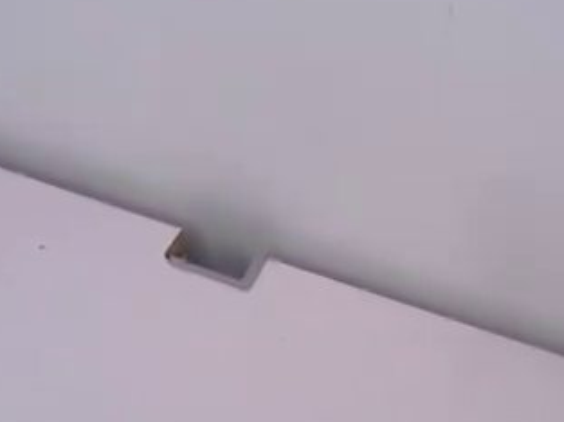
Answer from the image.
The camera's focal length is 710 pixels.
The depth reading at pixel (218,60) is 41.6 centimetres.
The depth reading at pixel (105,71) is 46.1 centimetres.
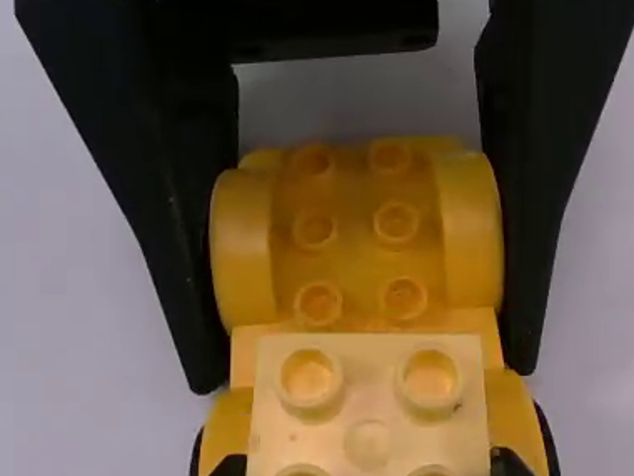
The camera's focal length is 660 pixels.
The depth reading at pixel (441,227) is 11.9 centimetres.
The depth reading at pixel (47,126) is 18.2 centimetres.
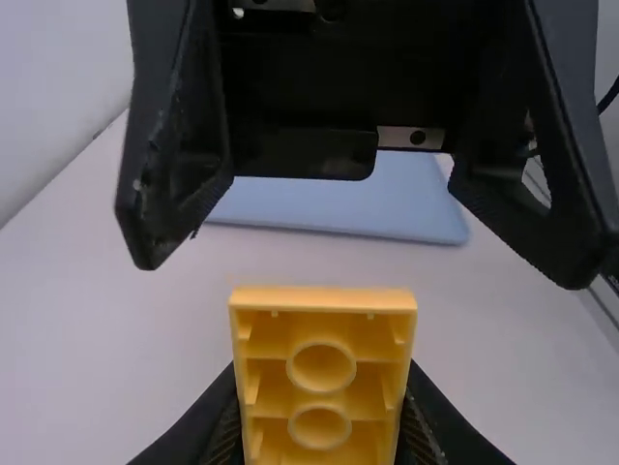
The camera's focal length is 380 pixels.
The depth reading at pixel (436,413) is 6.3 centimetres.
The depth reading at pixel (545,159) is 7.5 centimetres.
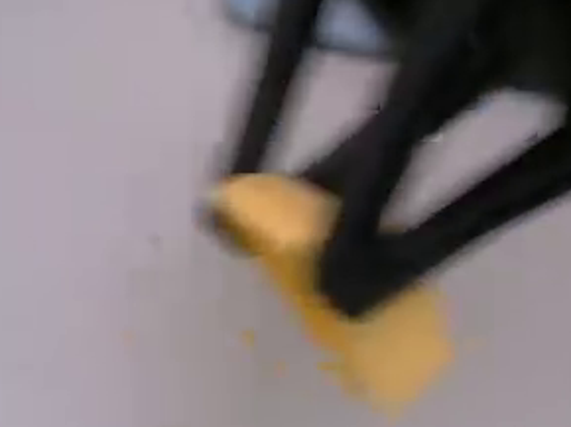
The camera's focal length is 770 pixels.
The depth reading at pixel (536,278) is 35.0 centimetres.
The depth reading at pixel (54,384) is 29.9 centimetres.
